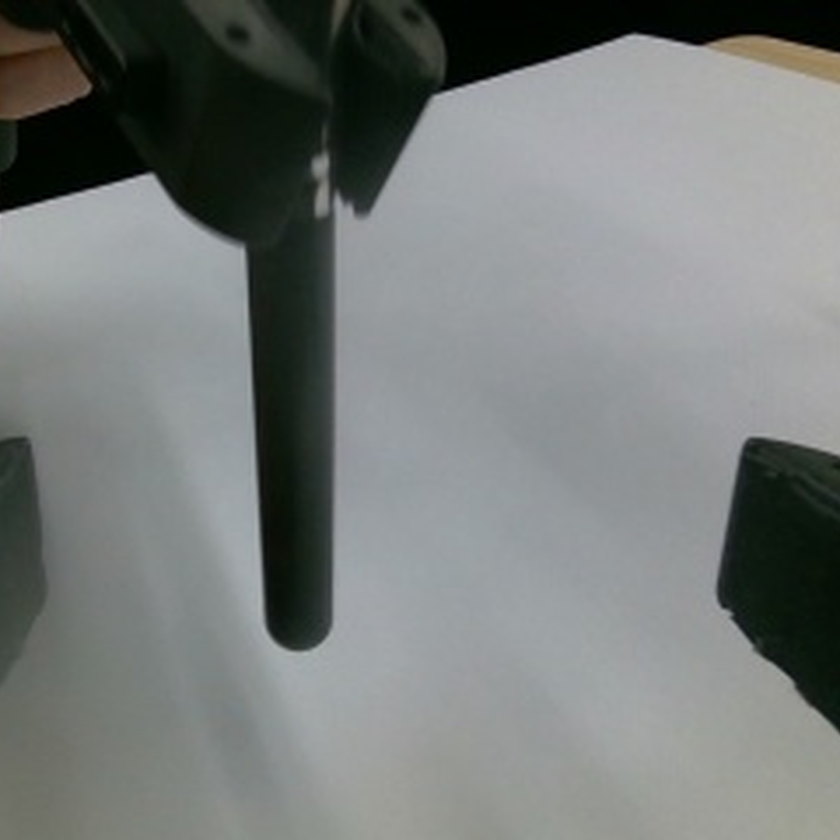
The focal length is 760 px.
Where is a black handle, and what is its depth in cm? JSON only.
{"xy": [295, 435], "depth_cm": 10.7}
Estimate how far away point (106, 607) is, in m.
0.23
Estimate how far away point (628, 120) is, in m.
0.45
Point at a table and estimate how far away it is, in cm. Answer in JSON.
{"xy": [827, 257], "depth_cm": 30.8}
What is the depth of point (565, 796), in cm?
17.0
